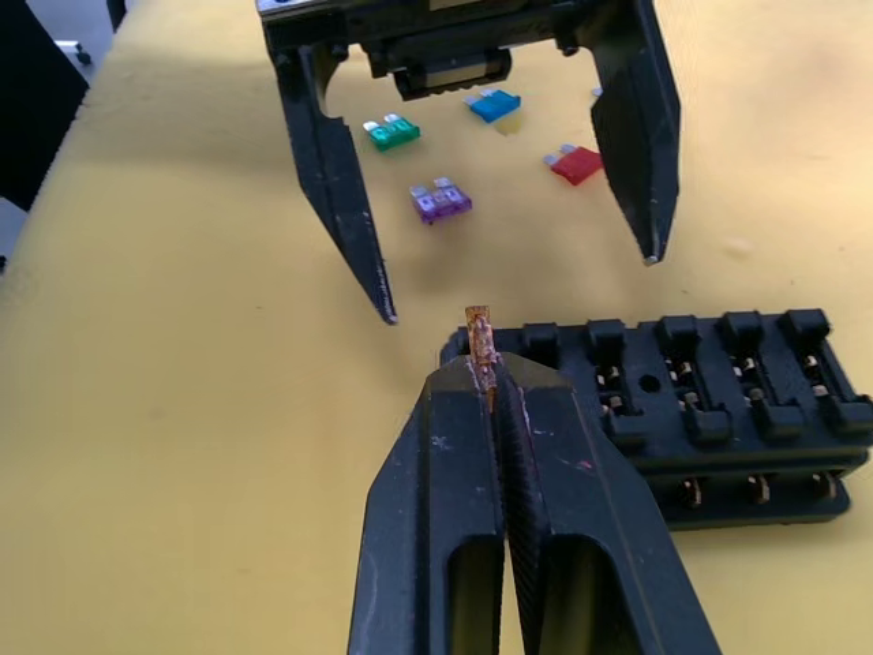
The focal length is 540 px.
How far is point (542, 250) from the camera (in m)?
0.180
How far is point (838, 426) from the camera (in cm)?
11.3
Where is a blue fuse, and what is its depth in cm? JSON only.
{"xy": [493, 105], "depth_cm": 22.7}
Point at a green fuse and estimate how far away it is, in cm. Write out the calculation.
Position in the image: (389, 135)
Opposite edges: (372, 138), (410, 124)
Size in pixels = √((410 - 372)² + (138 - 124)²) = 40 px
True size ≈ 1.7 cm
Depth = focal length · true size / size in pixels = 540 · 1.7 / 40 = 22.9 cm
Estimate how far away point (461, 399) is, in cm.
7.7
